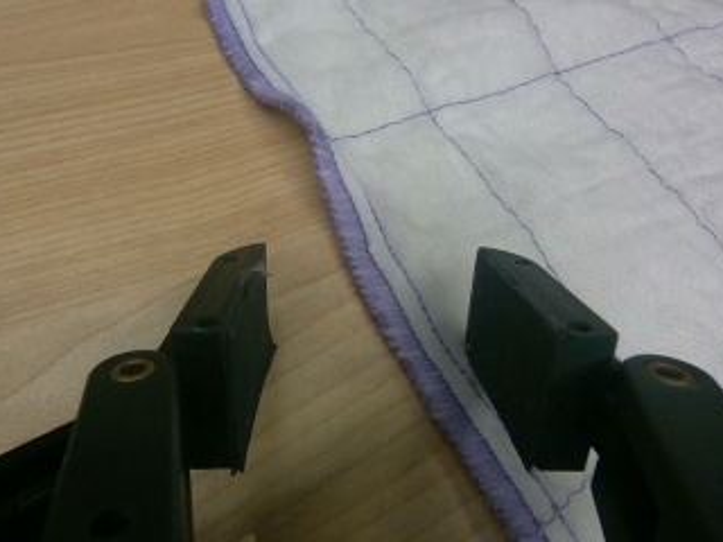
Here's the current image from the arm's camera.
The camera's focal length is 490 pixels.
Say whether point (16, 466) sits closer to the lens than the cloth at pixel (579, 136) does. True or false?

True

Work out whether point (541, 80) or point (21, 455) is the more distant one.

Looks like point (541, 80).

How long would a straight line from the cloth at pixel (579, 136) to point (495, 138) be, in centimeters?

2.5 centimetres or so.

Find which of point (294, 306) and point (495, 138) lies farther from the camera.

That would be point (495, 138).

